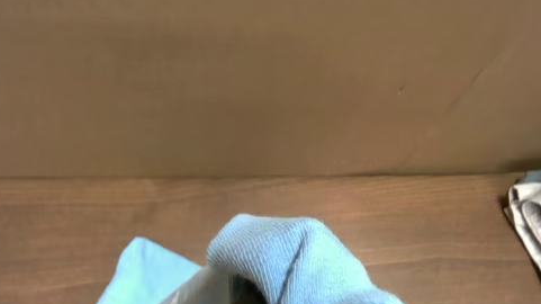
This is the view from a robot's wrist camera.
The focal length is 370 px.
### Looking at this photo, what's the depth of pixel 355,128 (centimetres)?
52.1

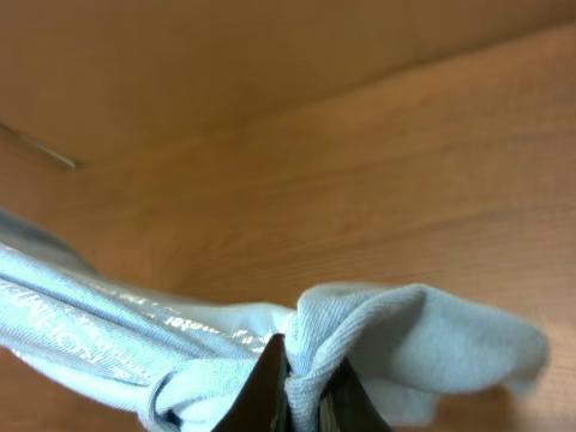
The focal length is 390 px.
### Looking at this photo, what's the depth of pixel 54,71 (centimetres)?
67.4

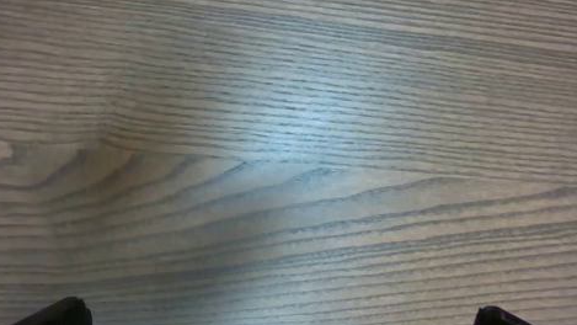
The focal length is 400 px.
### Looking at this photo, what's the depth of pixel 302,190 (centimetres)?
25.3

